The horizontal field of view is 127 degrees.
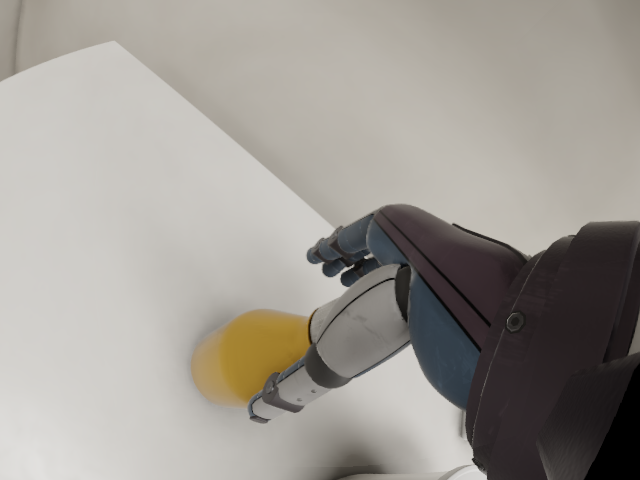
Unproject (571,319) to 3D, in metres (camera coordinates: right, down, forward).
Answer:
(0.034, 0.011, 0.027)

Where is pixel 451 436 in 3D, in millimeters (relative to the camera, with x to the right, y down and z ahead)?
(219, 327, 370)

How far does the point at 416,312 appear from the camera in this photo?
2.57 inches

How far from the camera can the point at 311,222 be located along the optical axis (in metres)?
0.40

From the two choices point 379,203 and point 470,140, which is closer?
point 470,140

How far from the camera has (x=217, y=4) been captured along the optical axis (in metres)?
0.41

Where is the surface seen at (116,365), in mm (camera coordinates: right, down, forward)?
(-155, 95, 168)

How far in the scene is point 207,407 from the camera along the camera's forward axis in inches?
7.81

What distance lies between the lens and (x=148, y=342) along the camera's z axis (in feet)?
0.64

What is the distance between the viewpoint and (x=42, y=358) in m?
0.13

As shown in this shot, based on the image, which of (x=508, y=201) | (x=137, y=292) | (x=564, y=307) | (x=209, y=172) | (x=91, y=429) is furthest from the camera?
(x=508, y=201)

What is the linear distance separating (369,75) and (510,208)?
39.2 centimetres

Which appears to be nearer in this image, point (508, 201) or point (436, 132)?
point (436, 132)

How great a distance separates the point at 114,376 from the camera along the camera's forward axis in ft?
0.53

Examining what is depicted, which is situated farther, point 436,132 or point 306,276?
point 436,132

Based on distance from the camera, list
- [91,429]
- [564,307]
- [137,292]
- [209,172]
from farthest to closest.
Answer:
1. [209,172]
2. [137,292]
3. [91,429]
4. [564,307]

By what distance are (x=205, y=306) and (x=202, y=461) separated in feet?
0.45

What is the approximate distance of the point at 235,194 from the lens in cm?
33.1

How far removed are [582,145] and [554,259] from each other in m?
0.61

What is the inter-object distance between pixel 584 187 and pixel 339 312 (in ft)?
2.17

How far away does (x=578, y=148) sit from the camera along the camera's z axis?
384mm

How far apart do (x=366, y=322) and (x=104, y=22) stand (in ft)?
2.97

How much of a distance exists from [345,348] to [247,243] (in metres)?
0.25
